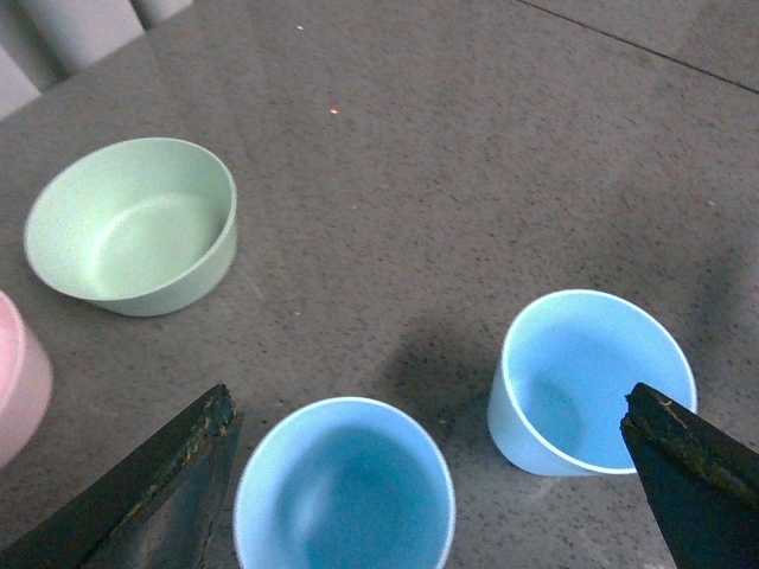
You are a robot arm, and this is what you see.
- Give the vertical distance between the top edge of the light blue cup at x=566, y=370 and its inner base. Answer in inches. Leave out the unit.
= 3.2
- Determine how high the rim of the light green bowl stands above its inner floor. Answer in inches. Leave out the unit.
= 1.6
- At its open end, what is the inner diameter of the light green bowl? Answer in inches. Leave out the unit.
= 4.4
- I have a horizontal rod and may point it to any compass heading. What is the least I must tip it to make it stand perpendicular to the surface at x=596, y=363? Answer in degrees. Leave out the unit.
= 8
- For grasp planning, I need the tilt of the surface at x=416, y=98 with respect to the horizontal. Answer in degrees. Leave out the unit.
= 0
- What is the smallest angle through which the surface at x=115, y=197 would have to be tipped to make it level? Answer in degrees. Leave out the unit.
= 71
